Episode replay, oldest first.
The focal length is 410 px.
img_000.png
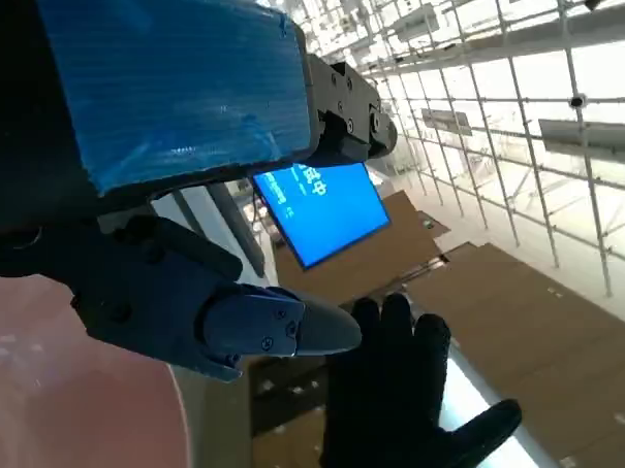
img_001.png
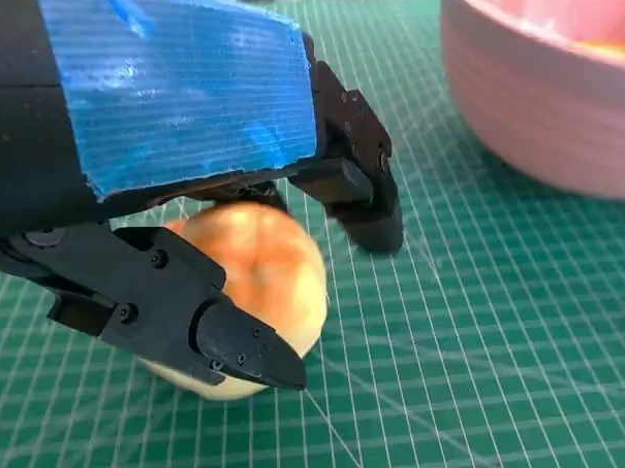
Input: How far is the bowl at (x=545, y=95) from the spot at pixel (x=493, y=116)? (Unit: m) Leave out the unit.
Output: 0.031
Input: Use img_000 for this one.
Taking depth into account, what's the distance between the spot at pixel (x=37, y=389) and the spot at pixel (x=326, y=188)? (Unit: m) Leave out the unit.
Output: 1.088
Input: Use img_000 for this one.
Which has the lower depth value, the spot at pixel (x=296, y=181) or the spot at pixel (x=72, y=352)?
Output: spot at pixel (x=72, y=352)
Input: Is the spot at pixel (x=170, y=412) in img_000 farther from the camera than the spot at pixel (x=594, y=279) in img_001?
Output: yes
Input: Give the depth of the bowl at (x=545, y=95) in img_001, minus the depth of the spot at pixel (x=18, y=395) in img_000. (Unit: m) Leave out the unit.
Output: -0.125
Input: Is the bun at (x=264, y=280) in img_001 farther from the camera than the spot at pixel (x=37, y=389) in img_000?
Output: no
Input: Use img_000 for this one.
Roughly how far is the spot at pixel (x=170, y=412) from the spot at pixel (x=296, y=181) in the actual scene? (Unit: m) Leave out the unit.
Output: 1.028
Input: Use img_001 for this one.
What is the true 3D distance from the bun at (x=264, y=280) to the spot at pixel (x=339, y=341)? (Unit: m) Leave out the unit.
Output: 0.053
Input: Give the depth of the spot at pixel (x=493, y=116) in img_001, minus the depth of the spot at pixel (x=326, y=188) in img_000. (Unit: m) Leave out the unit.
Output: -1.135
